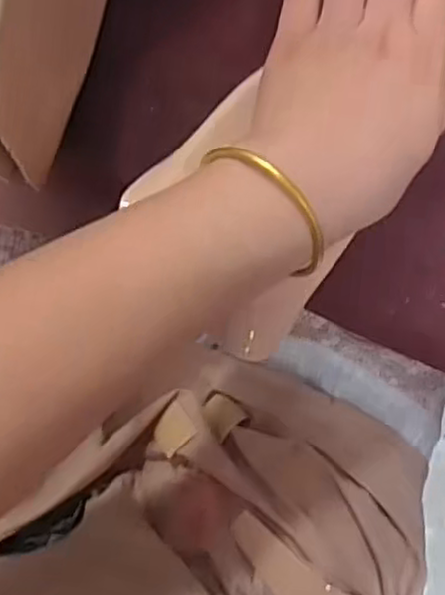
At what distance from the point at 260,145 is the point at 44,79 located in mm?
95

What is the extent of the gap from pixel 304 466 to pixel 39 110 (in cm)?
23.1

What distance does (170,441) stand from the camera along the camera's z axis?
42.0cm

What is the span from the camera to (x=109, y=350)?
231 mm

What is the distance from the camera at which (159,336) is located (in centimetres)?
23.7

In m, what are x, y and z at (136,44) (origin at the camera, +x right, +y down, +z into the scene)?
(-0.039, -0.116, 0.320)

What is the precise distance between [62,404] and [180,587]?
187 mm

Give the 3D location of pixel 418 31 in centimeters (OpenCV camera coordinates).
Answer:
(8.0, -10.9, 27.5)

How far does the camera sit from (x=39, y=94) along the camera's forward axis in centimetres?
28.4

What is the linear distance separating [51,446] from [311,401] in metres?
0.196

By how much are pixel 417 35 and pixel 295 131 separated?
0.236ft

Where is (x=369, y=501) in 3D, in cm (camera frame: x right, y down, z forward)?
(8.3, 11.2, 39.9)

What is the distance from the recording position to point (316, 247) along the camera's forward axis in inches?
9.97

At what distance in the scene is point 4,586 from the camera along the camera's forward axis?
33.8 centimetres

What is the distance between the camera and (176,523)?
0.402m

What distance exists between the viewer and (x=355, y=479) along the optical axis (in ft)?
1.294

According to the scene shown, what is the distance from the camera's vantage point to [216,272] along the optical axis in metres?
0.238

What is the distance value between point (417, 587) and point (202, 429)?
0.533 ft
